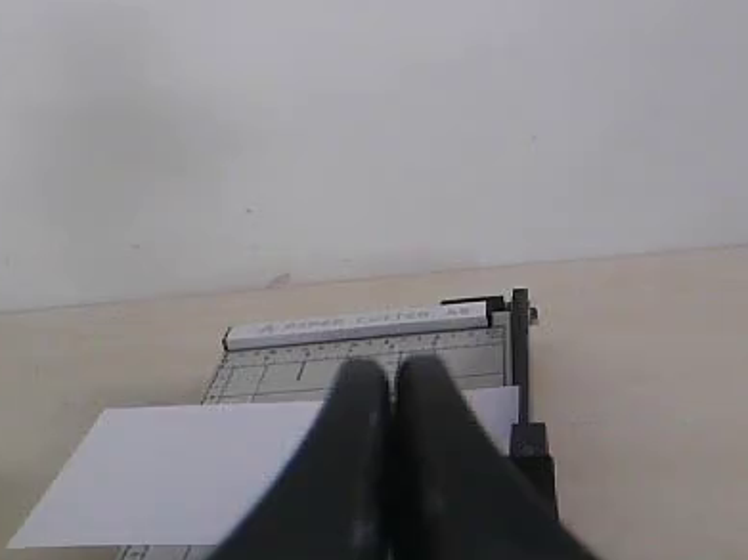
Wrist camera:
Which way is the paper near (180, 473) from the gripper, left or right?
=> Left.
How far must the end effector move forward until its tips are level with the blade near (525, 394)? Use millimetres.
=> 308 mm.
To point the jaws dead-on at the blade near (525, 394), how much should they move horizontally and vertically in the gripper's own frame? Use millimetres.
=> 69 mm right, then 202 mm down.
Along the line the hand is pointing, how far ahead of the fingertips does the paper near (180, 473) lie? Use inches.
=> 11.5 in.
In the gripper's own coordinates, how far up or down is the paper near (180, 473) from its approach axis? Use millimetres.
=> 236 mm down.
